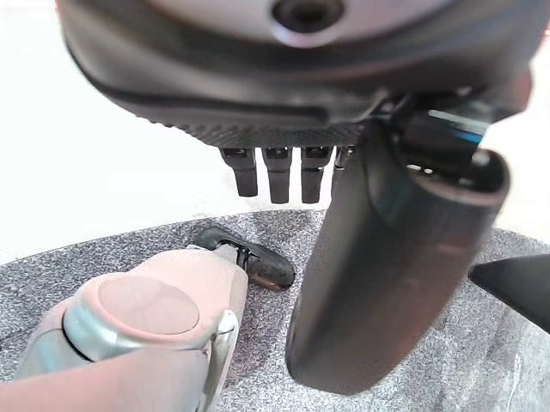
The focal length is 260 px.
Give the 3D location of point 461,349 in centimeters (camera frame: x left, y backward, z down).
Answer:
(-38.8, -58.3, 29.8)

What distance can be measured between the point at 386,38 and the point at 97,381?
0.150 m

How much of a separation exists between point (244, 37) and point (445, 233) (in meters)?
0.054

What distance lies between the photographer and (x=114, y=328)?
117 mm

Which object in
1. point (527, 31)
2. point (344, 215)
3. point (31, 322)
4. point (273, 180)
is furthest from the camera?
point (31, 322)

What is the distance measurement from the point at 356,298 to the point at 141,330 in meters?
0.105

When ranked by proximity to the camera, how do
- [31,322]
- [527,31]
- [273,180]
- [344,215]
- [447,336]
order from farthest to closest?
[447,336] > [31,322] > [273,180] > [344,215] > [527,31]

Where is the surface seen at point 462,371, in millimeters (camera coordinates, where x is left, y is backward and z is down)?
(-391, -584, 347)

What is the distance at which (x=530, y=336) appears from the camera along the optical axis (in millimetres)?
625

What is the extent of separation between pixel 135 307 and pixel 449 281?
0.456ft

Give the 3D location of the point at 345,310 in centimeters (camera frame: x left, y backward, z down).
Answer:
(-1.6, -7.2, 2.6)

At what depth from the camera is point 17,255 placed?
0.414 metres

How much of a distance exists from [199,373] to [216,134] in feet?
0.396

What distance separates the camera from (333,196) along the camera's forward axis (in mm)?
74

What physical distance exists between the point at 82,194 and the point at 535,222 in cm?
94.4

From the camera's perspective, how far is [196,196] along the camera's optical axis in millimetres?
473

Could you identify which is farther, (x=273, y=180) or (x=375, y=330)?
(x=273, y=180)

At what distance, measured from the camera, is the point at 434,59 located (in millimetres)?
46

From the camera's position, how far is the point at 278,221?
0.495 meters

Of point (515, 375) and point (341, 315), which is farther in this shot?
point (515, 375)

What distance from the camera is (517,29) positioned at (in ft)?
0.137

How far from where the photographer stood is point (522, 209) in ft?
1.993
